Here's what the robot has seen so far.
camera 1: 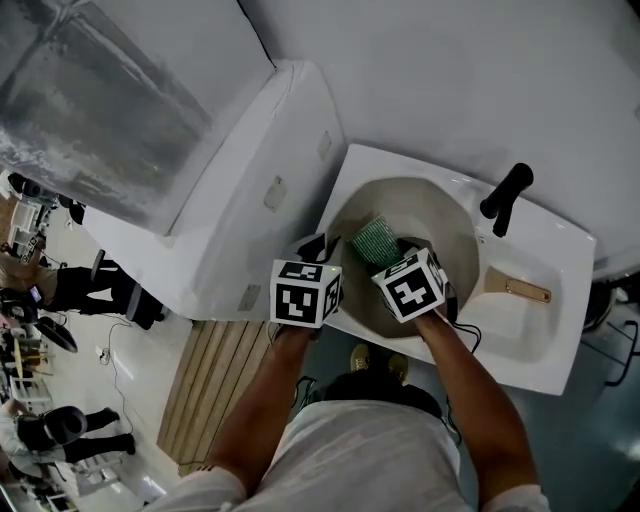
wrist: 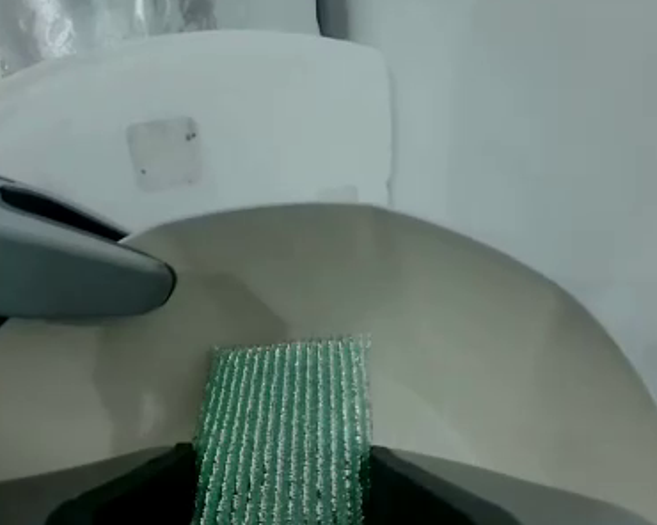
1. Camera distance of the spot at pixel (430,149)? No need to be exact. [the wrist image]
Approx. 0.30 metres.
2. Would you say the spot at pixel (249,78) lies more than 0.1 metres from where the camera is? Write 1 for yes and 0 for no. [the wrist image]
1
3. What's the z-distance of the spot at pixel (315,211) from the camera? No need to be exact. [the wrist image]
Approx. 0.15 metres.
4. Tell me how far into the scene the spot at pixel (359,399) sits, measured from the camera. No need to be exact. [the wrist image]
Approx. 0.10 metres.
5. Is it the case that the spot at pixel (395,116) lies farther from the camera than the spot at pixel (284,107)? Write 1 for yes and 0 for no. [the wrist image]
1
